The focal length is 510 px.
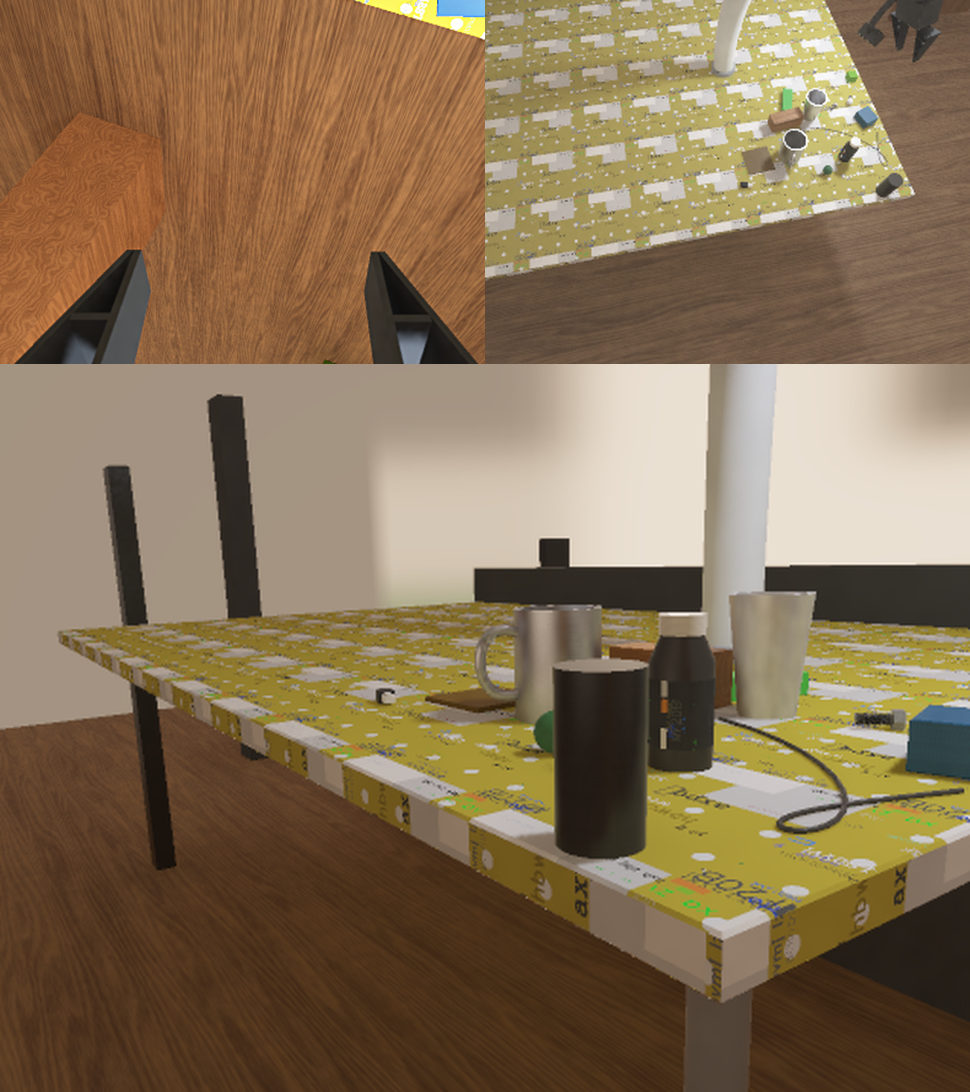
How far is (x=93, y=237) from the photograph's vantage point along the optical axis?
1.57m

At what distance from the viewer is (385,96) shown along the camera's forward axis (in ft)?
4.48

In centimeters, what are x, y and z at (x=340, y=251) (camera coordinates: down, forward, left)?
(27.2, 197.0, -38.6)

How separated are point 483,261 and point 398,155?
0.56 metres

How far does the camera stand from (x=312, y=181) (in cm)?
172.7

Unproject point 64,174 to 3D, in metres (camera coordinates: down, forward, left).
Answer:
(-0.026, 1.710, 0.573)

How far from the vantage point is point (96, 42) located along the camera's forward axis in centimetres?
160.8

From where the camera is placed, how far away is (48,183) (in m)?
1.68

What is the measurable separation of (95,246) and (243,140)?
22.40 inches

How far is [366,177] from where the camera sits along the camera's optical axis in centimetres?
162.2

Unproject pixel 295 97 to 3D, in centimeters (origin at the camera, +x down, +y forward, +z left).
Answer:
(-24.7, 148.4, -15.6)

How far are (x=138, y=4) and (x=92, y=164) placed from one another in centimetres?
56.8

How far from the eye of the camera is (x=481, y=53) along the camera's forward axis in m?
1.18

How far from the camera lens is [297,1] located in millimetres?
1256

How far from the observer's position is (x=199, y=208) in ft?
6.85
